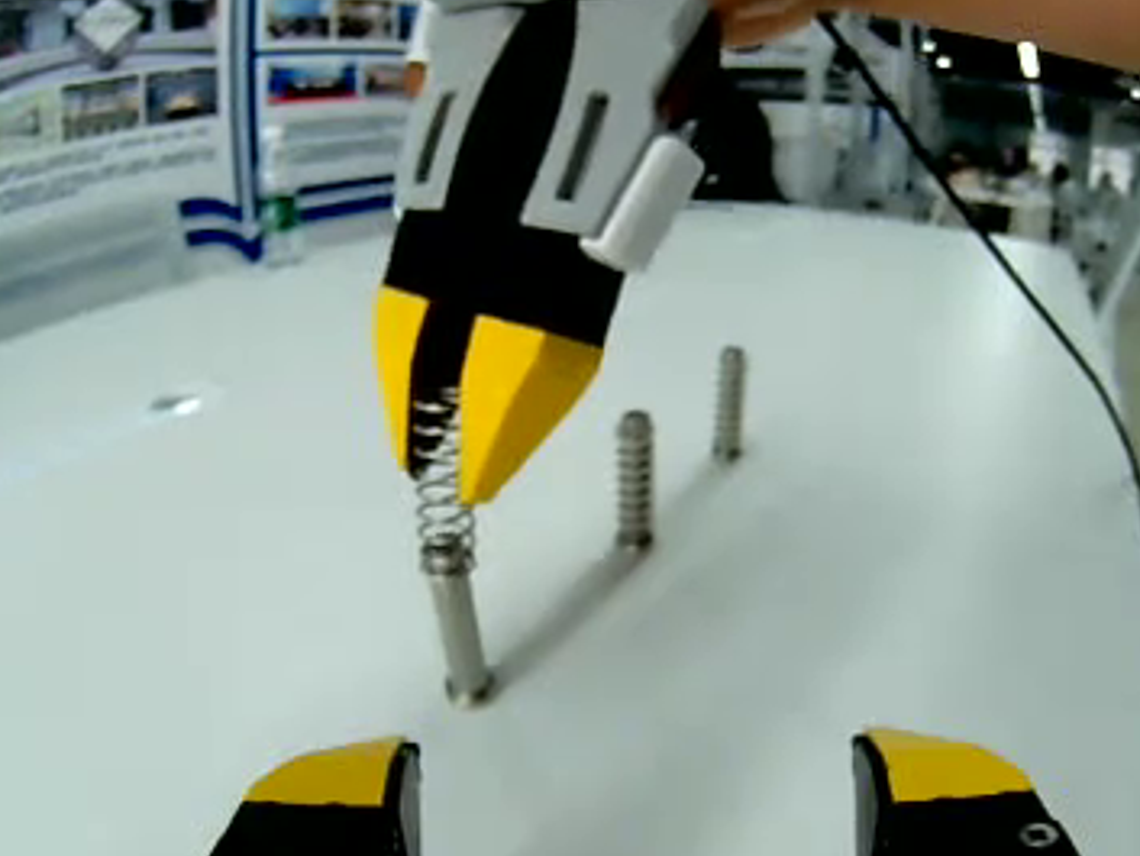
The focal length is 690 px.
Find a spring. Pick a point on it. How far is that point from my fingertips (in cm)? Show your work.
Where the fingertips would meet: pixel (642, 746), depth ≈ 11.6 cm
Spring: pixel (434, 421), depth ≈ 16.8 cm
Ahead = object depth - fingertip depth = 16.8 - 11.6 = 5.2 cm
Right of the fingertips ≈ -5.1 cm
Down from the fingertips ≈ -5.9 cm
Total distance = sqrt(ahead^2 + right^2 + down^2) = sqrt(5.2^2 + (-5.1)^2 + (-5.9)^2) = 9.4 cm
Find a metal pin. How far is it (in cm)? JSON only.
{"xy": [637, 431], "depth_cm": 25.7}
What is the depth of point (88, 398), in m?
0.444
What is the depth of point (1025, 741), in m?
0.173
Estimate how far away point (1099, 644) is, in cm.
20.7
